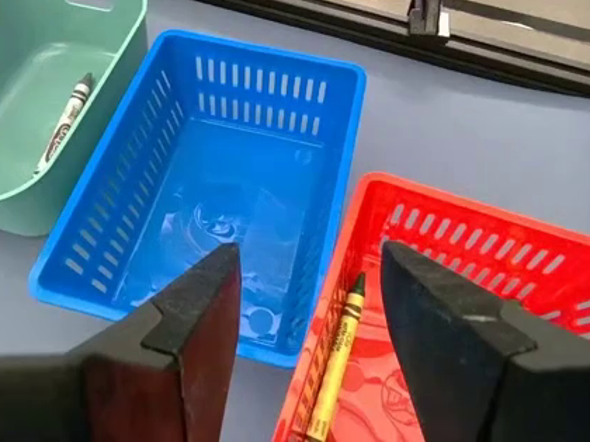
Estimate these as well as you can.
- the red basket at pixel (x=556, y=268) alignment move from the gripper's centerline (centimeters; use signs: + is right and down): 11.4, 4.7
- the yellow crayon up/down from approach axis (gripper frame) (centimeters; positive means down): 10.4
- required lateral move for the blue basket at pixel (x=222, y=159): left
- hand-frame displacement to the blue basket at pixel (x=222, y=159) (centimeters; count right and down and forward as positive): -4.1, 2.3, 16.2
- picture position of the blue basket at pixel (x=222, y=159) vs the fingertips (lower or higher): higher
